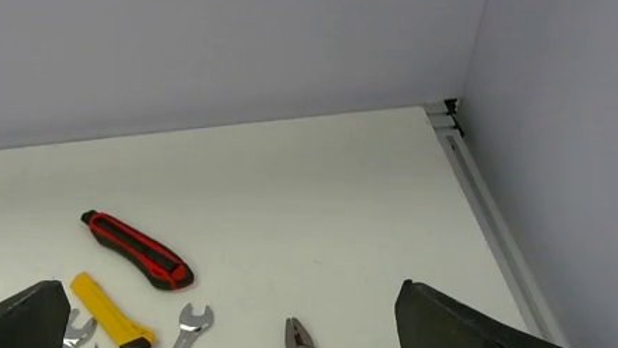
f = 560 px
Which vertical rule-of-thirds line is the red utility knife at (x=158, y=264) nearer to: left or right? left
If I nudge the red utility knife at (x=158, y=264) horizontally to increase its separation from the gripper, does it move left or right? left
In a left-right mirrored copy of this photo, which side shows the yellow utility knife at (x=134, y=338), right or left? right
